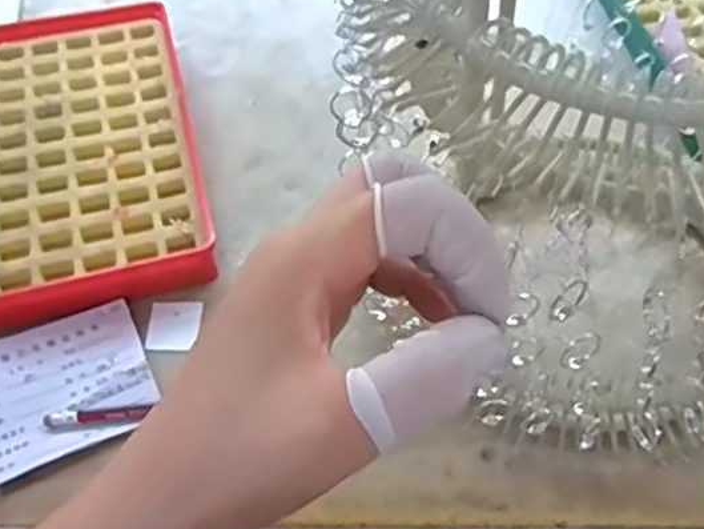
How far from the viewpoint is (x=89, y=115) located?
56.3 cm

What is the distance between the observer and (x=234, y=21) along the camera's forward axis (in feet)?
2.13

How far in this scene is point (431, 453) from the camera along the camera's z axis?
0.40 metres

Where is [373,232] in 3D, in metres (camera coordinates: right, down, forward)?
(0.006, -0.008, 0.196)

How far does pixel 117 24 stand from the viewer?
0.63 meters

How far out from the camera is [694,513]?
0.38m

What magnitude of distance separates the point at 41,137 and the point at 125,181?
7.4 cm

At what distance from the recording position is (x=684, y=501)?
1.247ft

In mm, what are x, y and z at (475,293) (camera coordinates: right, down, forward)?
(32, 8, 198)

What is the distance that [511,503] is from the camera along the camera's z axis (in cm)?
39.1

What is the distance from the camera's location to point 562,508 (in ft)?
1.26

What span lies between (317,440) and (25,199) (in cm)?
39.9

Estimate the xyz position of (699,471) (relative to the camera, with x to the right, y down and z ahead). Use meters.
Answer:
(0.182, 0.108, 0.389)

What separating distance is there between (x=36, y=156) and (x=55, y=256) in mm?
90

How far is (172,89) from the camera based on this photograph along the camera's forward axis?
22.57 inches

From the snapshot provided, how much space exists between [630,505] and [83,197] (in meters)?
0.38

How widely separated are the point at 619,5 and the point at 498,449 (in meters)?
0.24
